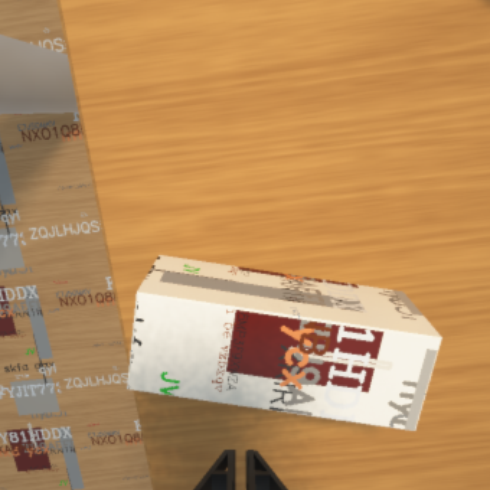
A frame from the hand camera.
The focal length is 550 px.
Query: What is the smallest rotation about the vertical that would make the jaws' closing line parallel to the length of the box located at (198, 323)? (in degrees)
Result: Approximately 8°.
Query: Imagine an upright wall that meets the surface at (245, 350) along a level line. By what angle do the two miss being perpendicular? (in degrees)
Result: Approximately 0°.
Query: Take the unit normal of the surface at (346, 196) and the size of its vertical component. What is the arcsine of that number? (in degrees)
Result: Approximately 90°.
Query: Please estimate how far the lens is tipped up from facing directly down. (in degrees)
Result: Approximately 14°.
